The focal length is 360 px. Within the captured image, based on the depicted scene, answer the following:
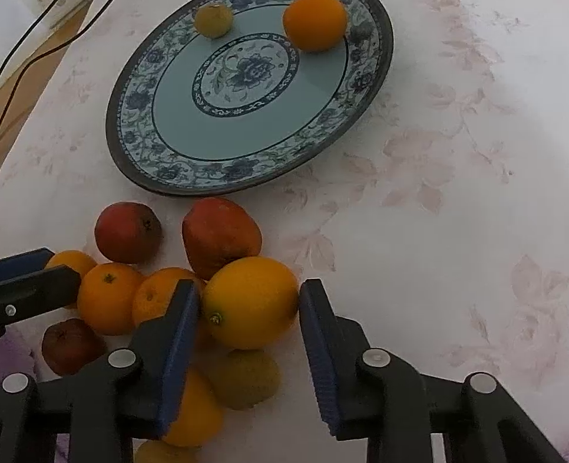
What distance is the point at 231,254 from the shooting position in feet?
0.444

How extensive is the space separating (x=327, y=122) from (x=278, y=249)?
0.061m

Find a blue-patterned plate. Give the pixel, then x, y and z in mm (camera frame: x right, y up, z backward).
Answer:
(233, 140), at (-26, 46, -178)

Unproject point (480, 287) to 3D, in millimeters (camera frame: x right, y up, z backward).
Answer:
(75, -23, -124)

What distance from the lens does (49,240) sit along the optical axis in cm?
20.5

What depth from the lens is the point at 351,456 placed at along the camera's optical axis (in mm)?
116

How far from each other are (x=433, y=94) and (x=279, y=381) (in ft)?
0.474

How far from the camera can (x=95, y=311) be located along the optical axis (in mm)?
141

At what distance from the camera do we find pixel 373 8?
16.6cm

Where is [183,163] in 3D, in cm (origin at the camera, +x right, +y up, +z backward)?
(-5.2, 3.5, -18.0)

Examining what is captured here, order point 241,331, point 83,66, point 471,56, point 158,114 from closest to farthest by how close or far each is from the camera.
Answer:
point 241,331 → point 471,56 → point 158,114 → point 83,66

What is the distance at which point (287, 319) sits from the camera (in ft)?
0.383

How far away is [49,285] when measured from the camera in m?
0.135

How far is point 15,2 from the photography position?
29.4 cm

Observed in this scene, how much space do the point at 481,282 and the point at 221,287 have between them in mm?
97

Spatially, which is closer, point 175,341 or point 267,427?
point 175,341

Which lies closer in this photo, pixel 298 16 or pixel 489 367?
pixel 489 367

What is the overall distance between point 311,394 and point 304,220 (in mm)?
73
